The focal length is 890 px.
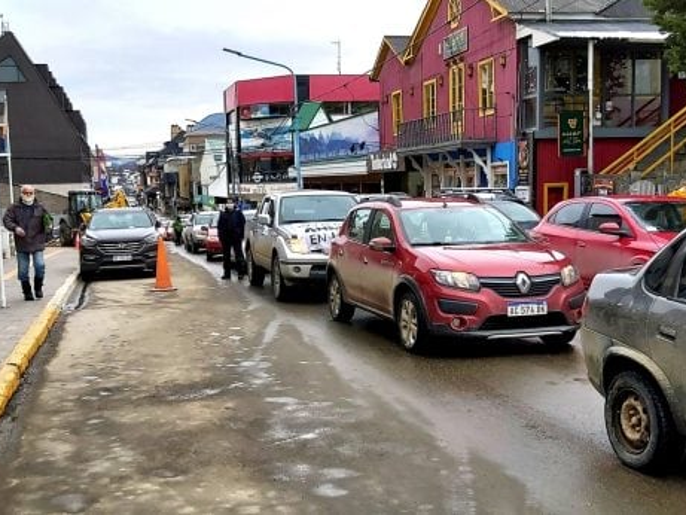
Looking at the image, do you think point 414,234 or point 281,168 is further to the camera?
point 281,168

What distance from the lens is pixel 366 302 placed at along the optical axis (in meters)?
10.3

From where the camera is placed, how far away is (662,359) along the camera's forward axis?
4.90 meters

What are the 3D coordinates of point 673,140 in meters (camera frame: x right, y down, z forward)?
(8.51, -3.01, 23.31)

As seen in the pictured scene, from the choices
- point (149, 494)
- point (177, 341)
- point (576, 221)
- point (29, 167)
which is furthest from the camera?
point (29, 167)

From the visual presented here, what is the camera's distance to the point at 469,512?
4574mm

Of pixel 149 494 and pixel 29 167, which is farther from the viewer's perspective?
pixel 29 167

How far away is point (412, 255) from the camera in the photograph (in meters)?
9.08

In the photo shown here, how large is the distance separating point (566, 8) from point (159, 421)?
24.3 meters

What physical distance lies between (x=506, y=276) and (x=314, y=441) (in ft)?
10.7

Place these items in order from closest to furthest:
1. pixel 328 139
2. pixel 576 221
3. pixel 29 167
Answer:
pixel 576 221, pixel 328 139, pixel 29 167

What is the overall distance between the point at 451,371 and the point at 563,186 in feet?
60.9

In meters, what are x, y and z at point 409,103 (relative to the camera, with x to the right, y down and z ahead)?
(2.78, -6.42, 37.29)

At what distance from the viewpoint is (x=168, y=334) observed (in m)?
10.8

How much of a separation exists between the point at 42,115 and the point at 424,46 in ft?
125

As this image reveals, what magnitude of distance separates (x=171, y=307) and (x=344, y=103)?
5808 cm

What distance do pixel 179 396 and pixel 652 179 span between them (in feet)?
55.9

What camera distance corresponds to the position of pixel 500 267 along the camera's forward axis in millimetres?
8586

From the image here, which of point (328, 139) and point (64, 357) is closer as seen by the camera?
point (64, 357)

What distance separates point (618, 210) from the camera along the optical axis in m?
11.7

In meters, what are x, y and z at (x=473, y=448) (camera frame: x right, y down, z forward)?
(0.83, 1.21, 5.68)

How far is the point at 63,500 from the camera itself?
489 centimetres

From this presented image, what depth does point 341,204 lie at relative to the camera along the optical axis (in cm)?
1506
